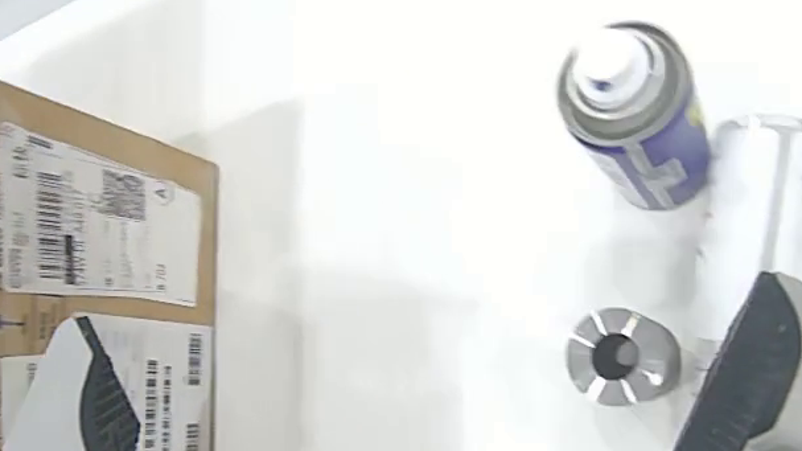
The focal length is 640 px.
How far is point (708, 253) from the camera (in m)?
0.266
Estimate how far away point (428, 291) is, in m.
0.342
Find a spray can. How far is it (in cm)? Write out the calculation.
Pixel: (640, 121)
Edges: (571, 134), (698, 103)
Apparent size = √((698 − 571)² + (134 − 103)²) = 131 px
Actual size ≈ 4.4 cm
Distance from the camera = focal length × actual size / apparent size = 640 × 4.4 / 131 = 21.5 cm
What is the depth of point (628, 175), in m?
0.240
